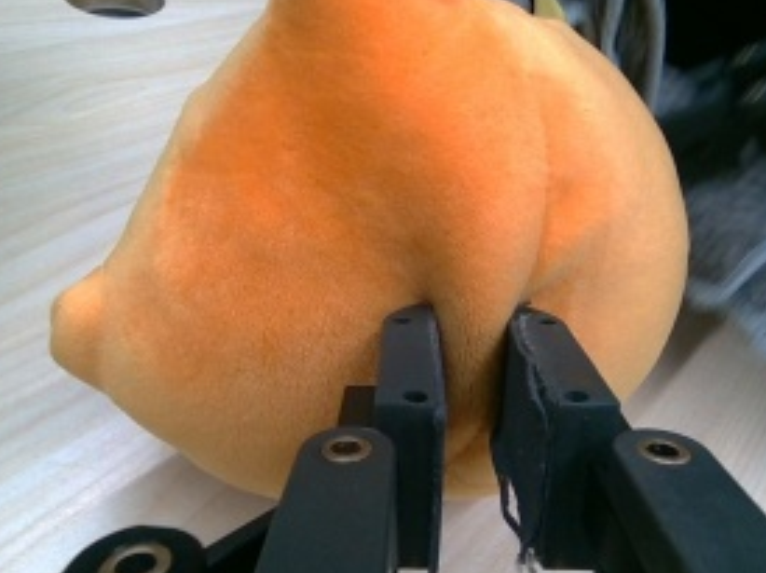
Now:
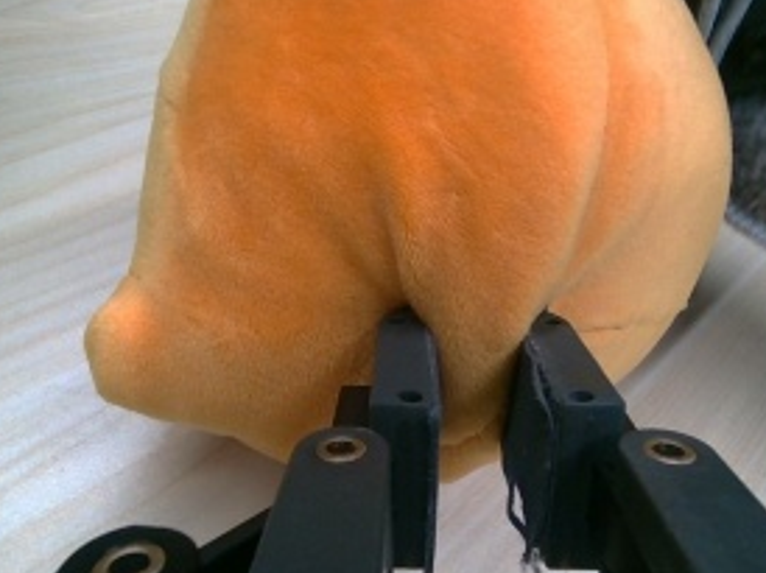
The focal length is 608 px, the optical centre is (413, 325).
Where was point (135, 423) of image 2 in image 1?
[129, 490]
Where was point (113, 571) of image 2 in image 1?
on the gripper
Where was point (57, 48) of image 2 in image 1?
[47, 149]
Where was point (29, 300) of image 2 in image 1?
[29, 384]
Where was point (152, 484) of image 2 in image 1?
hidden
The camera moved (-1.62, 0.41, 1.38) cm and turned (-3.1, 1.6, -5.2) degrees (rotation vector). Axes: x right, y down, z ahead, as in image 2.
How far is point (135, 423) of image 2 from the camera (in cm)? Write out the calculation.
Match in image 1: (129, 490)
Lens distortion: small
Without the rotation = (129, 490) rotated by (3.1, -1.6, 5.2) degrees = (99, 430)
Shift in x = 99 - 135 = -36 px
Pixels from centre = 99 - 413 = -314 px
Depth = (focal length · move right - pixels from centre · move ahead) / shift = (608 · (-1.62) - (-314) · 1.38) / (-36) = (-984.96 - (-433.32)) / (-36) = -551.64 / (-36) = 15.3 cm
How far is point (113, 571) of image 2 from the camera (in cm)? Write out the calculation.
Match in image 1: it moves with the camera, so can't triangulate
Depth by eye ≈ 5.8 cm
